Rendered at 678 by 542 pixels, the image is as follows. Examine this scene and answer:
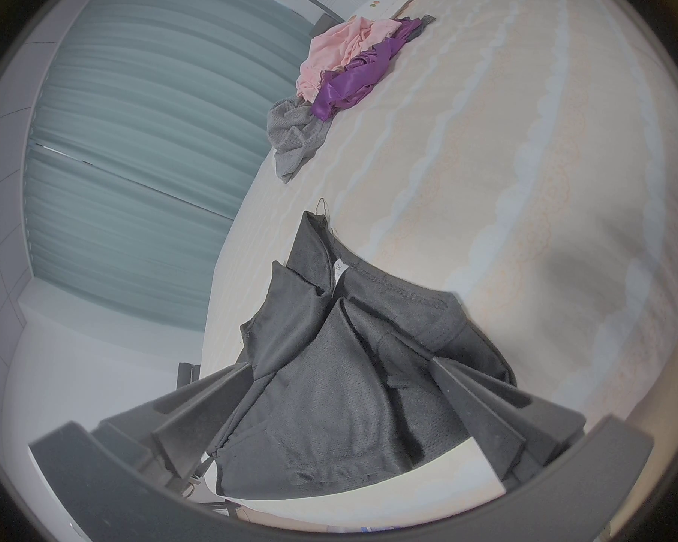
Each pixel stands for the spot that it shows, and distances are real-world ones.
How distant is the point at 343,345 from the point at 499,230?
0.122 m

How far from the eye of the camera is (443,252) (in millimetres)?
108

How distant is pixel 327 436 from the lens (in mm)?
113

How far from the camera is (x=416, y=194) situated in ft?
0.441

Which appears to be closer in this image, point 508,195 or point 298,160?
point 508,195

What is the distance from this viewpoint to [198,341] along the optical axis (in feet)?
6.694

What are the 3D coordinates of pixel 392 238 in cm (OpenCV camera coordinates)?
(4.0, -2.4, 14.1)

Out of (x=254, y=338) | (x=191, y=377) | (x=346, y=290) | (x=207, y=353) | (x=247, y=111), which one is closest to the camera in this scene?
(x=346, y=290)

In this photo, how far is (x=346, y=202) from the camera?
0.658ft

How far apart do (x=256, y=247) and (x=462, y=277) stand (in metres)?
0.430

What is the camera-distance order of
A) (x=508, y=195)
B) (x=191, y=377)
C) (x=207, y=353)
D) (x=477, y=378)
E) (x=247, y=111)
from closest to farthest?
(x=477, y=378) < (x=508, y=195) < (x=207, y=353) < (x=247, y=111) < (x=191, y=377)

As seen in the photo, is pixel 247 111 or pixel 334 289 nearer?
pixel 334 289

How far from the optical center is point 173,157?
104.4 cm

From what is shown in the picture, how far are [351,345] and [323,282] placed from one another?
0.066 metres

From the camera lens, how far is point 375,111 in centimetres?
21.3

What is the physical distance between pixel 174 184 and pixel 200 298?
1.283 m

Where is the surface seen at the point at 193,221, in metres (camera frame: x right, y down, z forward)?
(-1.261, -0.432, 1.405)

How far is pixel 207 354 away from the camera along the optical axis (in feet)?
2.191

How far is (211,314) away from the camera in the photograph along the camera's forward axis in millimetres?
792

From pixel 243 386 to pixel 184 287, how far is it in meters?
2.331

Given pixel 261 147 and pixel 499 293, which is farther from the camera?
pixel 261 147

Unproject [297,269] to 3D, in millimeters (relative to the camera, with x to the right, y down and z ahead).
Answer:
(-49, -2, 222)

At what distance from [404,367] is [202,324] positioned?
9.198 feet
